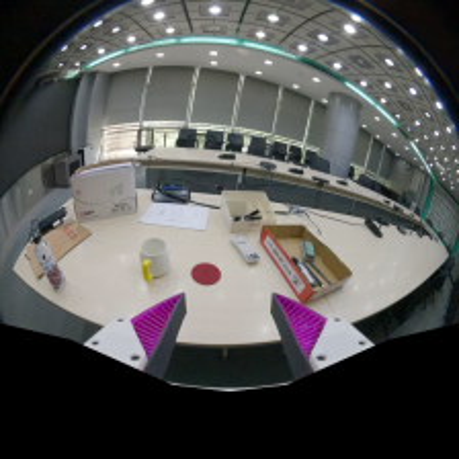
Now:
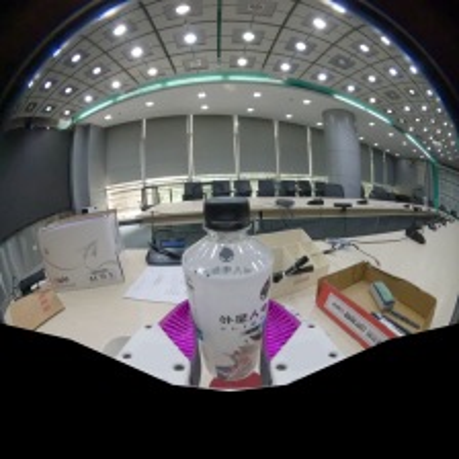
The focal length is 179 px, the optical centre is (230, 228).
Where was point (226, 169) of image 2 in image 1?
[223, 120]
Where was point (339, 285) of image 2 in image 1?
[277, 234]
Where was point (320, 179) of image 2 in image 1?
[312, 149]
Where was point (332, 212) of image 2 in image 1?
[310, 183]
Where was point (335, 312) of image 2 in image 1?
[268, 248]
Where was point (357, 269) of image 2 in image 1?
[295, 228]
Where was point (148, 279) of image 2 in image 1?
[154, 211]
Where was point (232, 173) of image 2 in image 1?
[228, 125]
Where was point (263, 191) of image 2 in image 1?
[253, 148]
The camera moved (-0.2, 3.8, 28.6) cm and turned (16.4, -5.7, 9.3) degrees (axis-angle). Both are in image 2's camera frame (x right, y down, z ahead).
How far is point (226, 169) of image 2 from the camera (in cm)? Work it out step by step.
Same point in image 1: (223, 120)
Lens distortion: too large to triangulate
Depth by eye ≈ 513.0 cm
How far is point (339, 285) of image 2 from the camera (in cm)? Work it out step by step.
Same point in image 1: (277, 234)
Lens distortion: too large to triangulate
Depth by eye ≈ 40.6 cm
